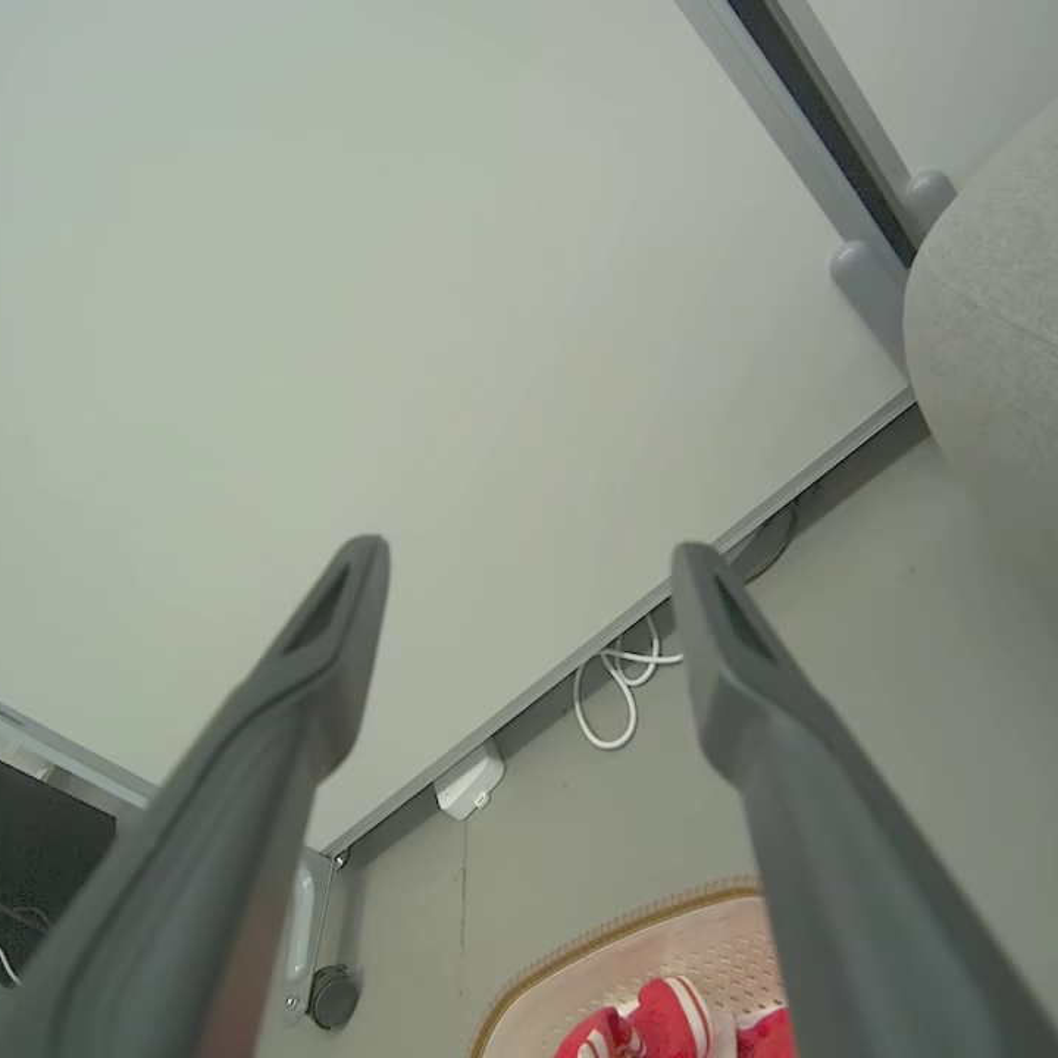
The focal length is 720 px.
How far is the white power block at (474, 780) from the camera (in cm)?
90.5
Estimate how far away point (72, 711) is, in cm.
80.2
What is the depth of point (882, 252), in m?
0.633
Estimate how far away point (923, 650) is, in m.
0.607
